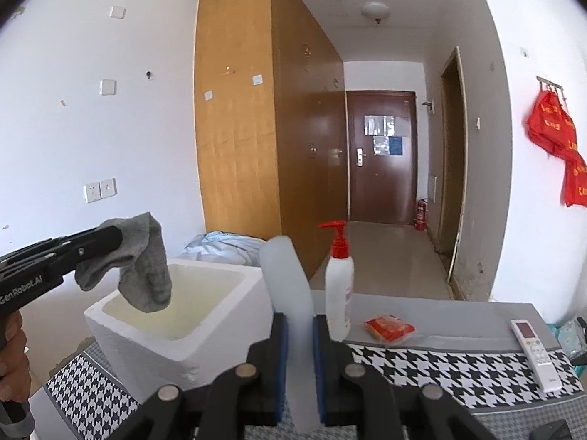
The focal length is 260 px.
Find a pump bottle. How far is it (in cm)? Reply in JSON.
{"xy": [339, 288], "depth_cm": 36.7}
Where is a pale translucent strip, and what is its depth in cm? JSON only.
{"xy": [293, 305], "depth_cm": 12.5}
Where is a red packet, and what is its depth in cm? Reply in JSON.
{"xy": [390, 328], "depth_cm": 39.5}
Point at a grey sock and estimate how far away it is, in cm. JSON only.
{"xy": [145, 264], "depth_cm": 18.6}
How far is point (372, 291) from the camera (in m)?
1.967
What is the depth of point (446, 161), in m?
2.172
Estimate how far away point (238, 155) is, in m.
1.425
